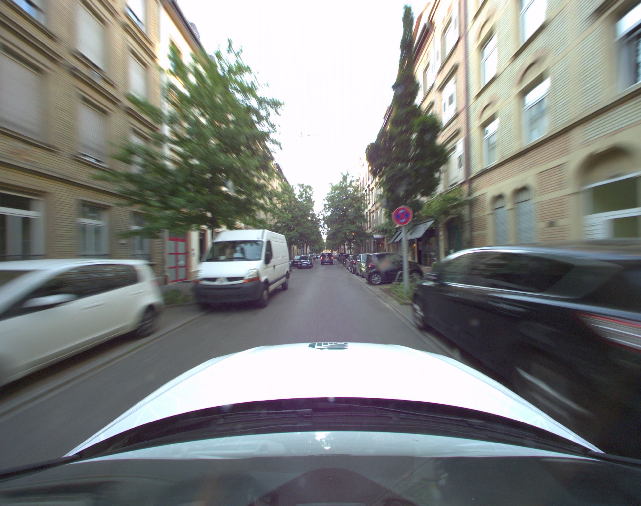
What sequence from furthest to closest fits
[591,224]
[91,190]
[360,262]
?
1. [360,262]
2. [91,190]
3. [591,224]

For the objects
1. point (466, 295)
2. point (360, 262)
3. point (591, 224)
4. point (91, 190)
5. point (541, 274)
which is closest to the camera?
point (541, 274)

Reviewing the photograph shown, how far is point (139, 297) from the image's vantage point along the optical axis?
4499 millimetres

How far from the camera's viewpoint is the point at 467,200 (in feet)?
35.4

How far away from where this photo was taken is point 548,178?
7109 mm

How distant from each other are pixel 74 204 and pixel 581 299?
1206 centimetres

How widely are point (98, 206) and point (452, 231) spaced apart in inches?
621

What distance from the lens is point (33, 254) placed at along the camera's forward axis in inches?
304

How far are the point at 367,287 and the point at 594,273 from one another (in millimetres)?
9597

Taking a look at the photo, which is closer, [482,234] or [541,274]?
[541,274]

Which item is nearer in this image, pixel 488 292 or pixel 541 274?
pixel 541 274

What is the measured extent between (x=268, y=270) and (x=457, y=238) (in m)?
10.0

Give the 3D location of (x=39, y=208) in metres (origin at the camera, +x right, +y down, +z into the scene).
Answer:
(-8.54, -1.27, 7.18)

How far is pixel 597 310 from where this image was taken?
65.9 inches

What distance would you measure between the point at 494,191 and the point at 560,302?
30.4 feet

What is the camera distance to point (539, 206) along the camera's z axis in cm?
742

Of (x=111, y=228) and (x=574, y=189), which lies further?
(x=111, y=228)

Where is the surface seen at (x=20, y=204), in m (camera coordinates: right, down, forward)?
(-9.86, -1.52, 7.75)

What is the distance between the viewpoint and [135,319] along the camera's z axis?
436 centimetres

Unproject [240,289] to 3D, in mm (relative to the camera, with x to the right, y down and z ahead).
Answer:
(-2257, 1018, 6431)

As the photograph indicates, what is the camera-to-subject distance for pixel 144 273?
15.8 feet

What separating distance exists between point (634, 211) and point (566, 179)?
164cm

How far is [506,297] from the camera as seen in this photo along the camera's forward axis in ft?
7.87
